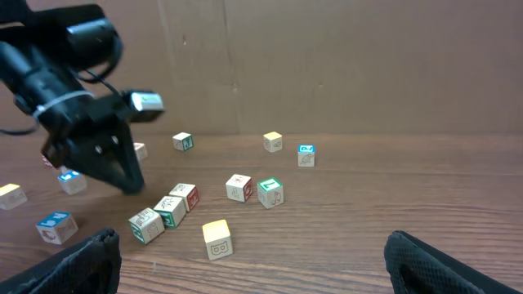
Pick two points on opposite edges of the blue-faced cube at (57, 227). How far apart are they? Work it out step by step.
Physical size ≈ 4.1 cm
Opposite edges: (49, 215), (65, 239)
Size in pixels = √((65 - 49)² + (239 - 215)²) = 29 px
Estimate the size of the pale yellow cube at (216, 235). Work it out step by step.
Physical size ≈ 4.1 cm
Opposite edges: (214, 222), (221, 256)
Size in pixels = √((221 - 214)² + (256 - 222)²) = 35 px
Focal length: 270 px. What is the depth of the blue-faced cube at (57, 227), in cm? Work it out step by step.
Distance = focal length × physical size / size in pixels = 270 × 4.1 / 29 = 38.2 cm
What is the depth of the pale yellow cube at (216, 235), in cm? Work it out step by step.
Distance = focal length × physical size / size in pixels = 270 × 4.1 / 35 = 31.6 cm
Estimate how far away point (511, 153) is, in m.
0.477
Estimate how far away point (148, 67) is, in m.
0.619
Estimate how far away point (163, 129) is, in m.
0.685
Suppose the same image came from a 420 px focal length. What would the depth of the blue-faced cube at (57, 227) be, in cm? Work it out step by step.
Distance = focal length × physical size / size in pixels = 420 × 4.1 / 29 = 59.4 cm
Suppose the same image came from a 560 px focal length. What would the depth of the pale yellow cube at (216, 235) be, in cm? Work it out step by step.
Distance = focal length × physical size / size in pixels = 560 × 4.1 / 35 = 65.6 cm
